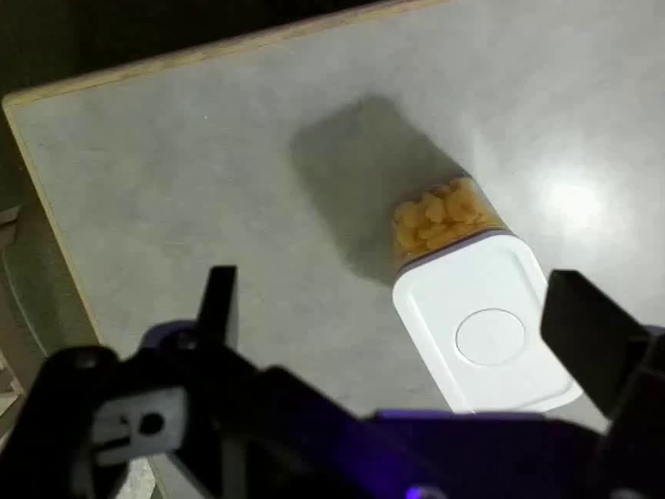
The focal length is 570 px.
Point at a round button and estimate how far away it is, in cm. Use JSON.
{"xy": [490, 337], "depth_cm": 43.1}
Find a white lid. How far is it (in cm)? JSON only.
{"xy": [469, 295], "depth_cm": 41.9}
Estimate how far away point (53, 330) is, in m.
1.041
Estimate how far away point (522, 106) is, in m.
0.521
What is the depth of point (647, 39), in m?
0.488
